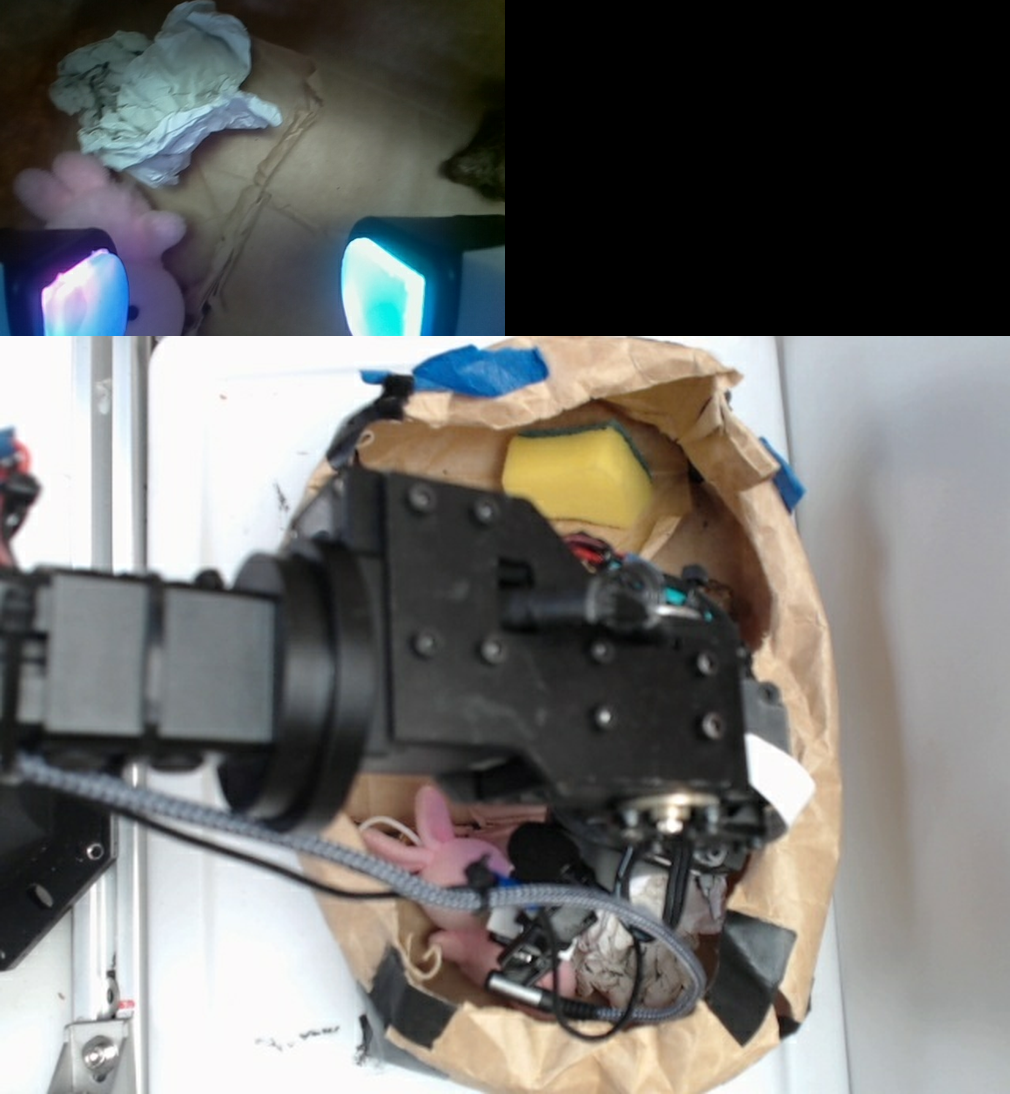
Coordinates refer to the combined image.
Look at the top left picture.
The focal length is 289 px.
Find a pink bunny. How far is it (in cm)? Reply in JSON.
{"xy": [120, 211], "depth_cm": 9.7}
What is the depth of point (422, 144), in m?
0.111
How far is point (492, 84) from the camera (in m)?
0.104
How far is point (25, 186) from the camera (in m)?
0.098
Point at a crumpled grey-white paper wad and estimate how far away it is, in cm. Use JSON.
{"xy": [159, 89], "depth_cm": 8.1}
